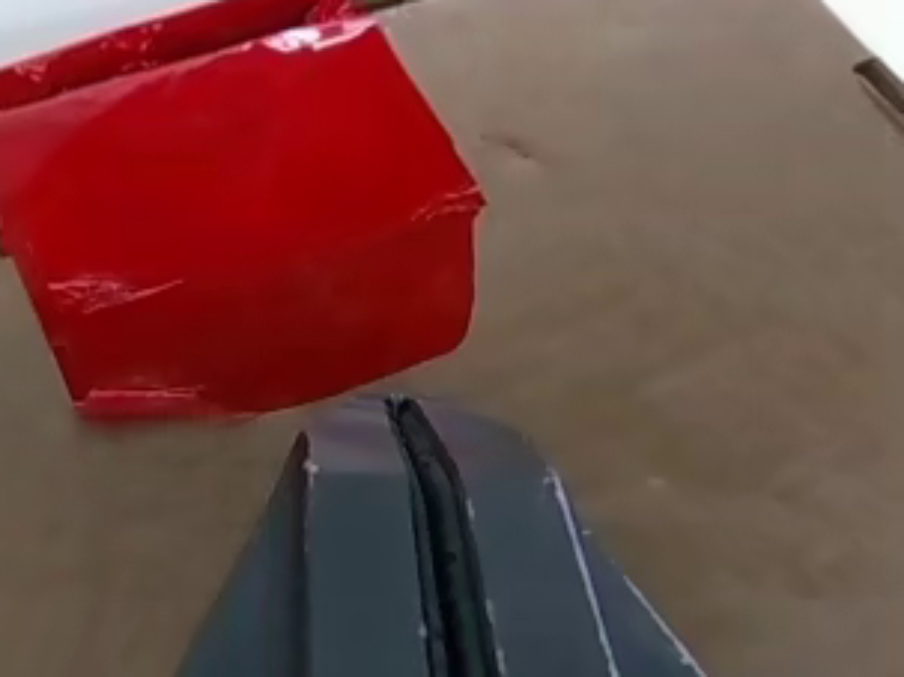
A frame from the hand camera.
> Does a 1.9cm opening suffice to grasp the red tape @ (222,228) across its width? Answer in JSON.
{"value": false}
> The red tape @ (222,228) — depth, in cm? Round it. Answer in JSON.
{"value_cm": 11}
